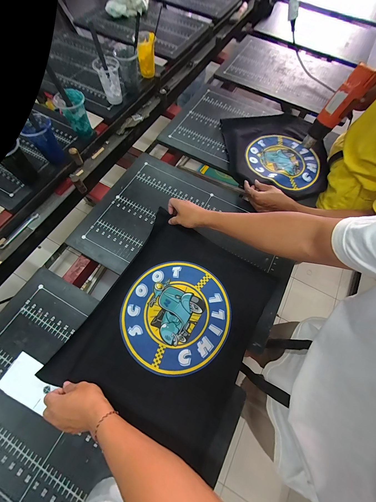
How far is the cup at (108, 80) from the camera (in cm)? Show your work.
Endpoints: (97, 57), (118, 104)
Actual size: about 19.6 cm
Size in the image = sqrt((118 - 97)^2 + (104 - 57)^2) = 51 px
Focal length: about 200 px
Distance = focal length * actual size / size in the image = 200 * 19.6 / 51 = 76.9 cm
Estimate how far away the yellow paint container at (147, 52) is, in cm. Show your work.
Endpoints: (146, 31), (146, 78)
Actual size: about 19.6 cm
Size in the image = 78 - 31 = 47 px
Distance = focal length * actual size / size in the image = 200 * 19.6 / 47 = 83.4 cm
